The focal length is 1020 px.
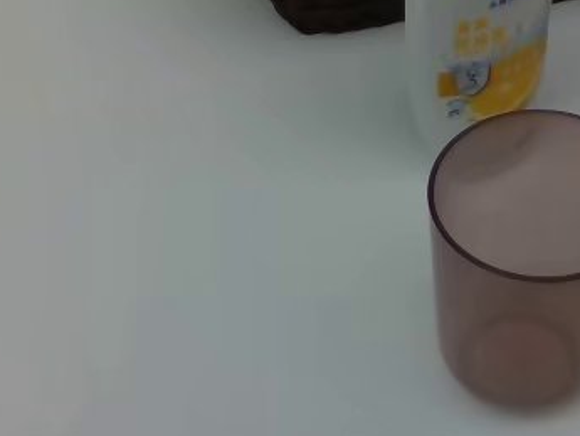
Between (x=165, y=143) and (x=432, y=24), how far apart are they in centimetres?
15.6

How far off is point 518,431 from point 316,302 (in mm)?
98

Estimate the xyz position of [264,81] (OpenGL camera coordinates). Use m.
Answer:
(-0.012, 0.066, -0.505)

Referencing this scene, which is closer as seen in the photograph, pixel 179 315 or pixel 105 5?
pixel 179 315

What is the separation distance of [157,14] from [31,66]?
6.9 cm

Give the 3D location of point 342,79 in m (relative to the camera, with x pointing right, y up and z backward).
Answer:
(0.025, 0.067, -0.501)

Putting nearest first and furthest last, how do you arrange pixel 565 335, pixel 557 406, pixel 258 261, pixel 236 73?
pixel 565 335 → pixel 557 406 → pixel 258 261 → pixel 236 73

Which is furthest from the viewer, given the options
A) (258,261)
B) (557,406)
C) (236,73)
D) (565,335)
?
(236,73)

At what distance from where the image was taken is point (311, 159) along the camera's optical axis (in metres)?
0.471

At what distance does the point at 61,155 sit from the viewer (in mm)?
486

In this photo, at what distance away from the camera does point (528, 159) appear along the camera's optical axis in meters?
0.351

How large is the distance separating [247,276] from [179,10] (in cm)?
17.6

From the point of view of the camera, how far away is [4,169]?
0.484 meters

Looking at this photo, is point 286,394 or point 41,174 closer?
point 286,394

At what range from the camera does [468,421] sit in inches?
15.02

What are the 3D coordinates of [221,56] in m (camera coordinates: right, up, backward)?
(-0.034, 0.080, -0.518)

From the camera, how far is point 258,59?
515 mm

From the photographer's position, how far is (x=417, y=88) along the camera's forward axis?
41.6 centimetres

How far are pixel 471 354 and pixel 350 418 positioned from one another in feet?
0.189

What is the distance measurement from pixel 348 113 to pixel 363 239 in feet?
0.247

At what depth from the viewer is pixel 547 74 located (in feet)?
1.610

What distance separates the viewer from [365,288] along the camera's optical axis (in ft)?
1.391

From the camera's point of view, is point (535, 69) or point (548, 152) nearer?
point (548, 152)
